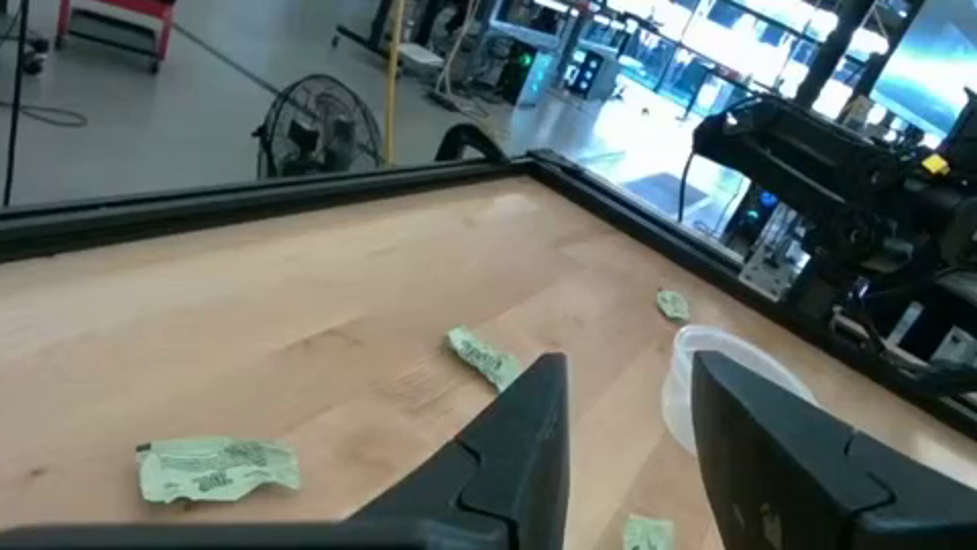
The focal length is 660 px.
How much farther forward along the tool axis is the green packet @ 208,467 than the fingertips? 119 mm
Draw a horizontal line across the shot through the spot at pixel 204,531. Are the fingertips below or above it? above
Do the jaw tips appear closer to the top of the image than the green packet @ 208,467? yes
